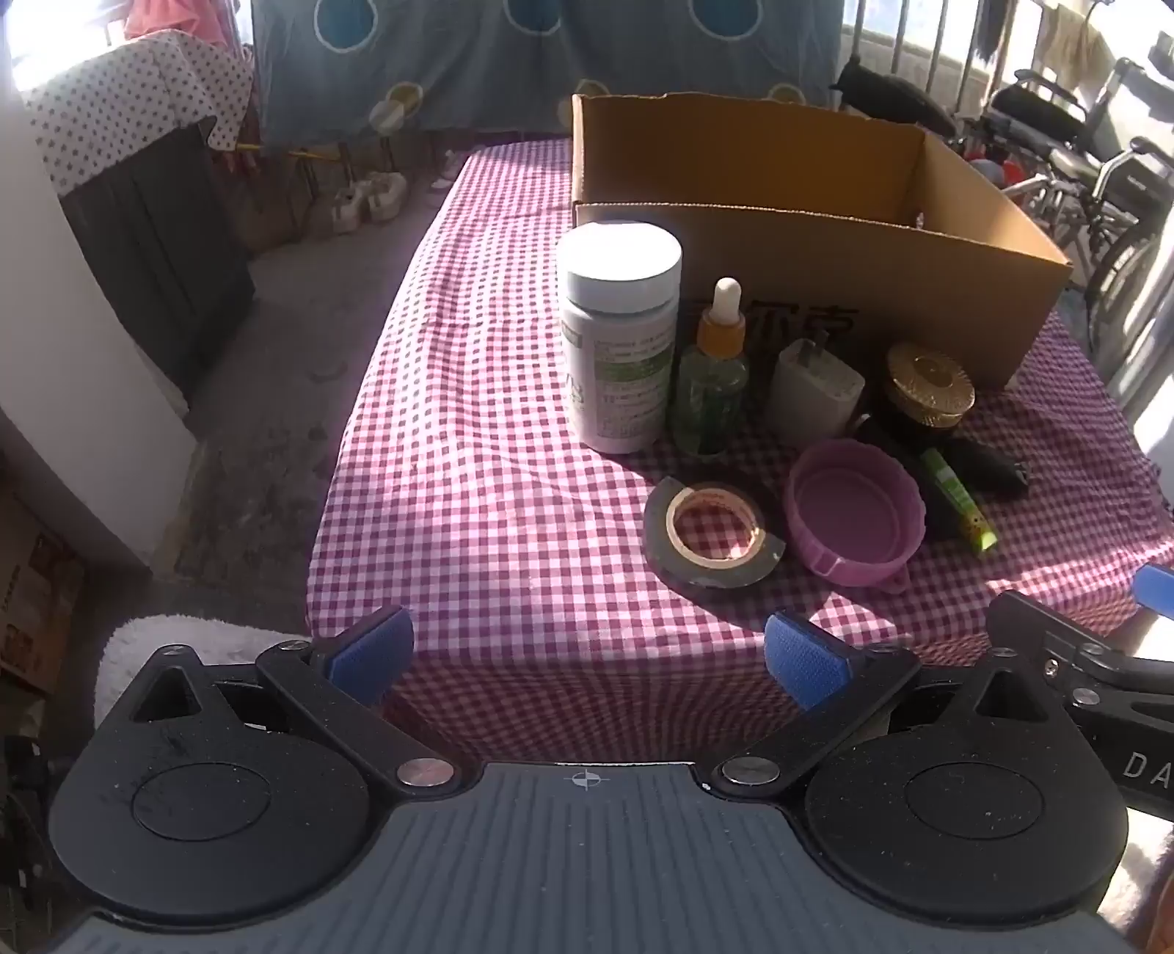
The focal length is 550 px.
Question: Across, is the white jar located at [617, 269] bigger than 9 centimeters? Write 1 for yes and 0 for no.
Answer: 0

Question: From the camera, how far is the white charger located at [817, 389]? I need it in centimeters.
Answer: 23.2 centimeters

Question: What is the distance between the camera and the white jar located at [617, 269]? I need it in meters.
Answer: 0.190 meters

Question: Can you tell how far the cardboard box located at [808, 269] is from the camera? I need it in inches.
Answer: 9.2 inches

